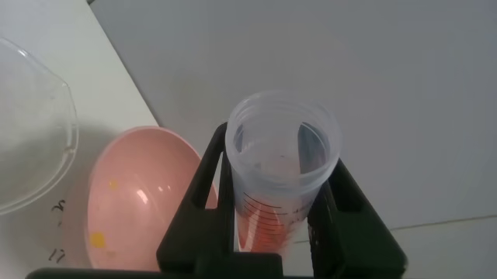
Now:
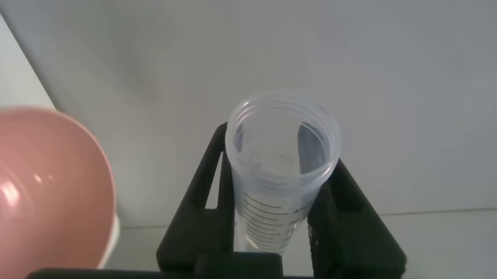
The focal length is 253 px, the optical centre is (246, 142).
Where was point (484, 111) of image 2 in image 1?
out of view
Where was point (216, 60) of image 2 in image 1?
[286, 66]
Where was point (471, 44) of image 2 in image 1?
out of view
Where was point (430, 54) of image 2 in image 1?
out of view
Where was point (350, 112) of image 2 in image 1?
[442, 85]
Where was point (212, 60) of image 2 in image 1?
[282, 68]
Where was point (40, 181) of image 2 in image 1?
[160, 191]
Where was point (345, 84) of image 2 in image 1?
[426, 55]
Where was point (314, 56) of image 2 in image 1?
[381, 36]
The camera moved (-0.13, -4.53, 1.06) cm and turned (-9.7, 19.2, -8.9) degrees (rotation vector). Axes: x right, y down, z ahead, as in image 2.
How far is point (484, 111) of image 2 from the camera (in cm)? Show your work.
Match in image 1: out of view, so can't triangulate
Depth ≈ 27.0 cm
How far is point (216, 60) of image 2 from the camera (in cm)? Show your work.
Match in image 1: (286, 66)
Lens distortion: small
Corrected for the turn = (286, 66) rotated by (9.7, -19.2, 8.9) degrees = (216, 18)
Disparity in y = 18 − 60 = -42 px
Pixels from centre = 18 − 142 = -124 px
Depth = (focal length × move down − pixels from centre × move ahead) ÷ disparity = (253 × (-4.53) − (-124) × 1.06) ÷ (-42) = (-1146.09 − (-131.44)) ÷ (-42) = -1014.65 ÷ (-42) = 24.2 cm
